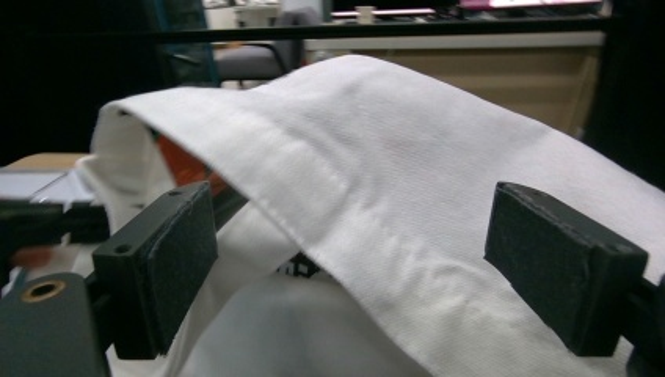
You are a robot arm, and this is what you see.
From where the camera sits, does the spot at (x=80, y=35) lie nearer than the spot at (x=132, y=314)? No
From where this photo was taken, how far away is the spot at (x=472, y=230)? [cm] 17.1cm
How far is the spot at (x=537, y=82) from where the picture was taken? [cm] 149.0cm
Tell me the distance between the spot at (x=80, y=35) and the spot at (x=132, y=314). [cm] 151.3cm
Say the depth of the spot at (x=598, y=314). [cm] 7.3cm
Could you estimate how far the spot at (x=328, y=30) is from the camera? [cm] 115.8cm
